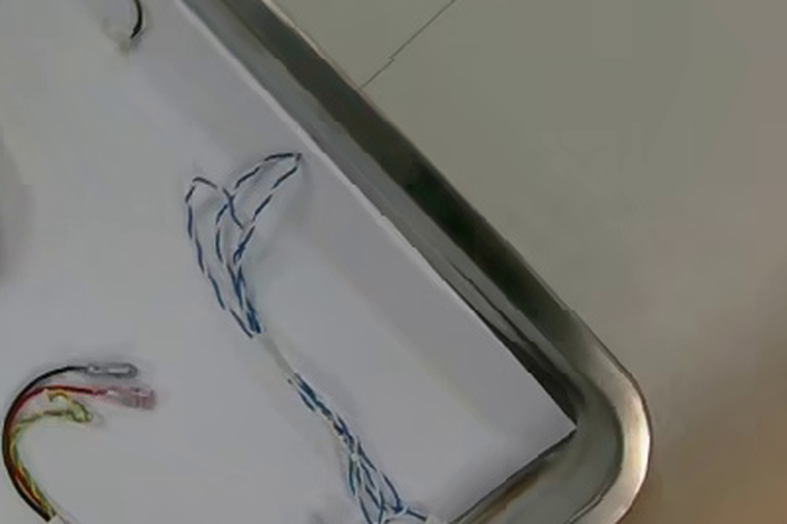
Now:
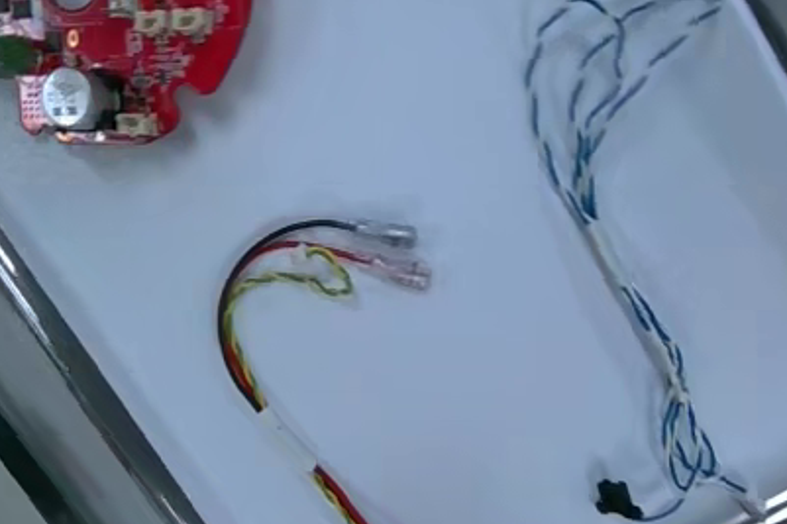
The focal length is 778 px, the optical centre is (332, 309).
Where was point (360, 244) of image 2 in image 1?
[95, 380]
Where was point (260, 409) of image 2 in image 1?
[48, 519]
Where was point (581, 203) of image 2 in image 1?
[247, 320]
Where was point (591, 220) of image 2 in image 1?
[256, 334]
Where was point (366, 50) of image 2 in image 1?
[67, 236]
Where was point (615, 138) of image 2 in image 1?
[262, 270]
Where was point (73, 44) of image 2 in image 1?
out of view
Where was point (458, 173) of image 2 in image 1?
[154, 315]
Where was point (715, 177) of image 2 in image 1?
[340, 285]
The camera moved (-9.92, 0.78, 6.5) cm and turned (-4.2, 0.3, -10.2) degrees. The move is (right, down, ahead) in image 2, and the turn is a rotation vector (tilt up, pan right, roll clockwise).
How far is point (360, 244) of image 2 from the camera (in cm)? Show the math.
Same point in image 1: (95, 380)
Lens distortion: small
Without the rotation = (95, 380) rotated by (4.2, -0.3, 10.2) degrees = (87, 280)
Parallax in x = 87 - 360 = -273 px
Pixels from centre = 87 - 332 = -245 px
Depth = (focal length * move right - pixels from centre * move ahead) / parallax = (778 * (-9.92) - (-245) * 6.5) / (-273) = (-7717.76 - (-1592.5)) / (-273) = -6125.26 / (-273) = 22.4 cm
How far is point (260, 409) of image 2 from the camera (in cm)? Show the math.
Same point in image 1: (48, 519)
Lens distortion: small
Without the rotation = (48, 519) rotated by (4.2, -0.3, 10.2) degrees = (20, 407)
Parallax in x = 20 - 260 = -240 px
Pixels from centre = 20 - 332 = -312 px
Depth = (focal length * move right - pixels from centre * move ahead) / parallax = (778 * (-9.92) - (-312) * 6.5) / (-240) = (-7717.76 - (-2028)) / (-240) = -5689.76 / (-240) = 23.7 cm
